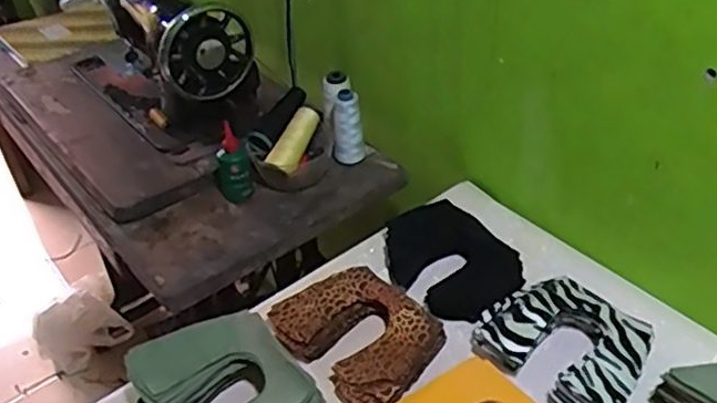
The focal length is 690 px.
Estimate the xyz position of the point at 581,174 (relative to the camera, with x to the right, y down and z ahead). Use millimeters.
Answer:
(272, -33, 829)

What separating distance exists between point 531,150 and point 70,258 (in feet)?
5.500

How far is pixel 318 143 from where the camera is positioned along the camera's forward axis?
3.484 feet

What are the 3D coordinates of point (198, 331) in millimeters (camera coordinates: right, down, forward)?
(-160, 131, 718)

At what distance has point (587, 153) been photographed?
802mm

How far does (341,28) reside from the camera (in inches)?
44.43

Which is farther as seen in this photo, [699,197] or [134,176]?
[134,176]

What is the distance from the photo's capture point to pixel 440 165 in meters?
1.020

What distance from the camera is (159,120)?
43.95 inches

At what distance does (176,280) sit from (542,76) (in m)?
0.520

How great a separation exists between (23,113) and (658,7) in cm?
105.8

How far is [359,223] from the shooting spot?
0.983 metres

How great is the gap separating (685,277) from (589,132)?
0.199 m

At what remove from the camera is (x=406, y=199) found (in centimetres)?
103.8

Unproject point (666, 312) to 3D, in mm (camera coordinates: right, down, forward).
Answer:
(353, 128, 777)

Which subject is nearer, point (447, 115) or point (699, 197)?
point (699, 197)

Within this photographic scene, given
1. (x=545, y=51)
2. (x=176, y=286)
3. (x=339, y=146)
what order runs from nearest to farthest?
(x=545, y=51) < (x=176, y=286) < (x=339, y=146)

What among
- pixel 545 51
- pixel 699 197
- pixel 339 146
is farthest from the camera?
pixel 339 146

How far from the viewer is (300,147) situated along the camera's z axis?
100.3 cm

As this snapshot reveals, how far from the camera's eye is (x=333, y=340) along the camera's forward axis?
779 mm

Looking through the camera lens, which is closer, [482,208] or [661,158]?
[661,158]

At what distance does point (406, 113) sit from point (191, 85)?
0.317 meters

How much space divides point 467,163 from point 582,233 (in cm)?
20.2
